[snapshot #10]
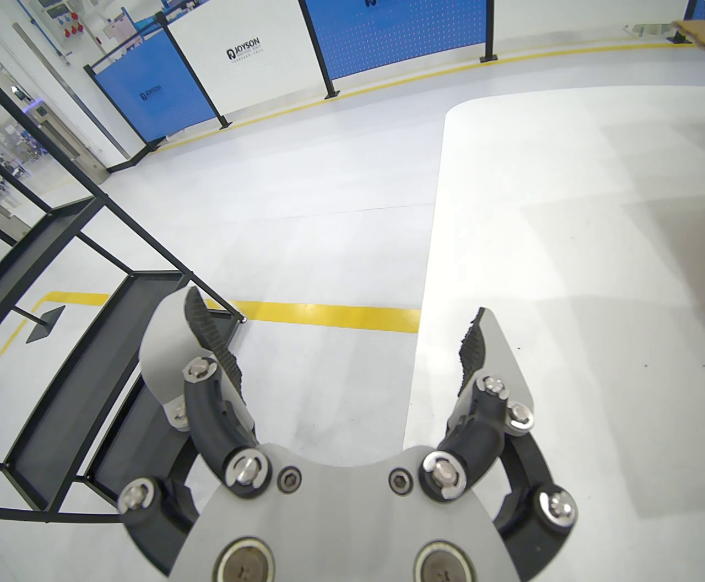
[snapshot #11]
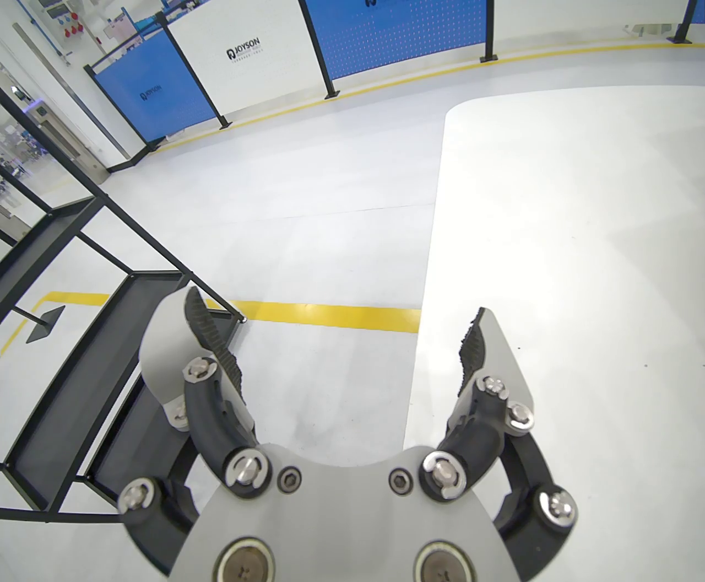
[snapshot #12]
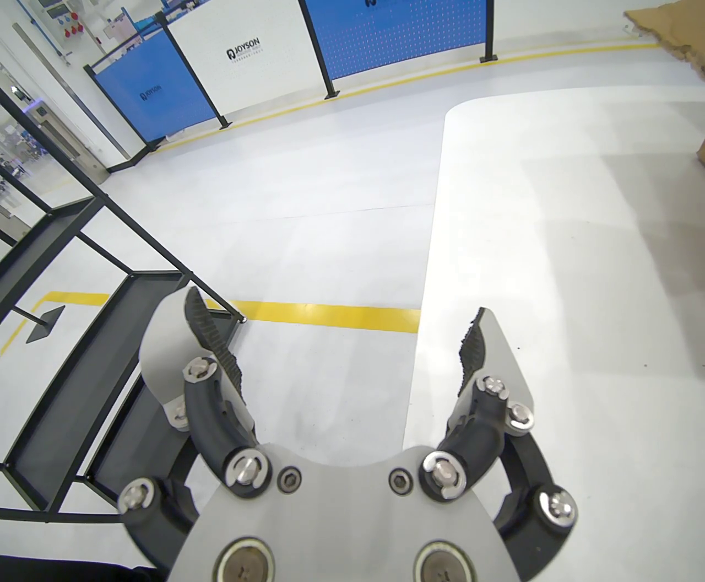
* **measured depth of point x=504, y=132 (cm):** 38
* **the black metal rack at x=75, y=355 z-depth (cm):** 83
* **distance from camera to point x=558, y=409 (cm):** 19
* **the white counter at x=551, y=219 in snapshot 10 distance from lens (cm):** 28
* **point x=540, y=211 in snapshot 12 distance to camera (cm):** 29
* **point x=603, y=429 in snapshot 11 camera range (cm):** 17
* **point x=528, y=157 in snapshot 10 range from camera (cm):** 33
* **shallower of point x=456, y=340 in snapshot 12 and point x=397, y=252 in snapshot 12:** point x=456, y=340 in snapshot 12
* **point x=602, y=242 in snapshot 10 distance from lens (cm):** 25
